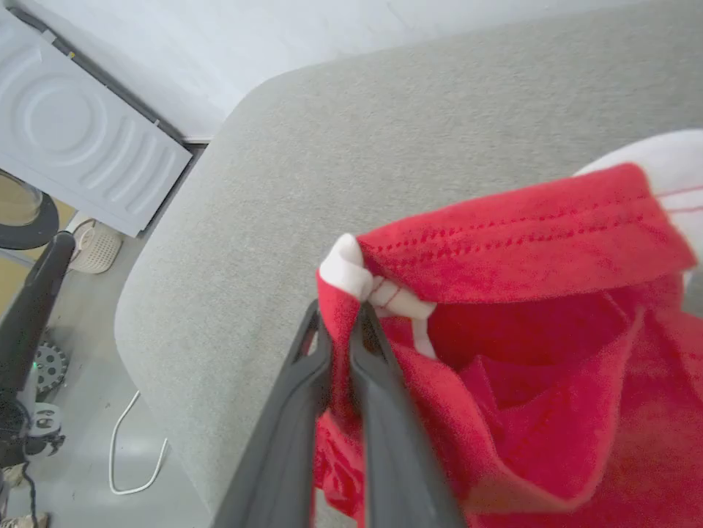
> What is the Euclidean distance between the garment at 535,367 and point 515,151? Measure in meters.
Approximately 0.140 meters
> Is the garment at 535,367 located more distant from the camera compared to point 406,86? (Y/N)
N
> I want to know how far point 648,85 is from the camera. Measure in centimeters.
Approximately 20.7 centimeters
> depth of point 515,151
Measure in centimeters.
Approximately 23.8 centimeters
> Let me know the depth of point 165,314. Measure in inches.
Approximately 17.3 inches
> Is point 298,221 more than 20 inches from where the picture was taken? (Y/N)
N
